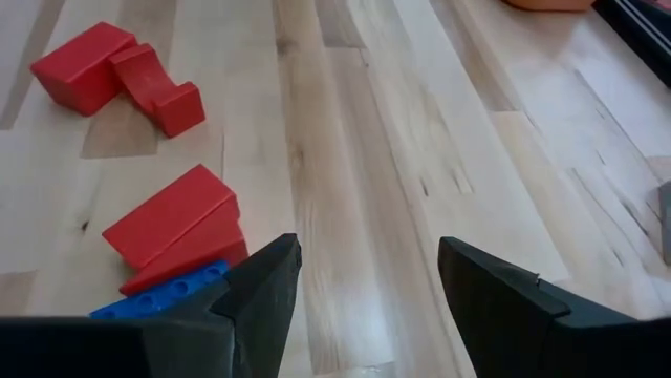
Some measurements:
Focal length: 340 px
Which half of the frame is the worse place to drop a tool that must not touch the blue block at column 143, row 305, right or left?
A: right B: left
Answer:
B: left
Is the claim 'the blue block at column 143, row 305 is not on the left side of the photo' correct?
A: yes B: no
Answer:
B: no
